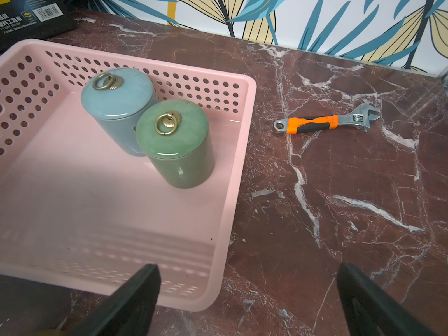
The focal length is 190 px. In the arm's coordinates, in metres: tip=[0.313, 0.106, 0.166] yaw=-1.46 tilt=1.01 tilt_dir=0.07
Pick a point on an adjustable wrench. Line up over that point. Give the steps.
Adjustable wrench: pixel (323, 122)
Going straight down, the gripper lands at: (238, 281)
Gap right in the image ≈ 0.139 m
Gap up in the image ≈ 0.226 m
Image right, in the arm's axes = (cos(yaw), sin(yaw)) = (cos(-1.46), sin(-1.46)) = (0.111, -0.994)
Image up, in the arm's axes = (-sin(yaw), cos(yaw)) = (0.994, 0.111)
Move = gap right × image right + gap up × image up = 0.139 × (0.111, -0.994) + 0.226 × (0.994, 0.111) = (0.240, -0.113) m
Goal = tip + move = (0.313, 0.106) + (0.240, -0.113) = (0.553, -0.007) m
Length of the move = √(0.240² + (-0.113)²) = 0.265 m
Already lined up (within 0.02 m)? 0.265 ≥ 0.02, so no
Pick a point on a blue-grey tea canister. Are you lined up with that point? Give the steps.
Blue-grey tea canister: pixel (118, 95)
Going straight down, the gripper lands at: (238, 281)
Gap right in the image ≈ -0.148 m
Gap up in the image ≈ 0.168 m
Image right, in the arm's axes = (cos(yaw), sin(yaw)) = (cos(-1.46), sin(-1.46)) = (0.111, -0.994)
Image up, in the arm's axes = (-sin(yaw), cos(yaw)) = (0.994, 0.111)
Move = gap right × image right + gap up × image up = -0.148 × (0.111, -0.994) + 0.168 × (0.994, 0.111) = (0.151, 0.166) m
Goal = tip + move = (0.313, 0.106) + (0.151, 0.166) = (0.464, 0.272) m
Length of the move = √(0.151² + 0.166²) = 0.224 m
Lined up (within 0.02 m)? 0.224 ≥ 0.02, so no
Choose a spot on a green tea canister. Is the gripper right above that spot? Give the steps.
Green tea canister: pixel (173, 131)
Going straight down, the gripper lands at: (238, 281)
Gap right in the image ≈ -0.077 m
Gap up in the image ≈ 0.124 m
Image right, in the arm's axes = (cos(yaw), sin(yaw)) = (cos(-1.46), sin(-1.46)) = (0.111, -0.994)
Image up, in the arm's axes = (-sin(yaw), cos(yaw)) = (0.994, 0.111)
Move = gap right × image right + gap up × image up = -0.077 × (0.111, -0.994) + 0.124 × (0.994, 0.111) = (0.115, 0.090) m
Goal = tip + move = (0.313, 0.106) + (0.115, 0.090) = (0.428, 0.196) m
Length of the move = √(0.115² + 0.090²) = 0.146 m
Lined up (within 0.02 m)? 0.146 ≥ 0.02, so no
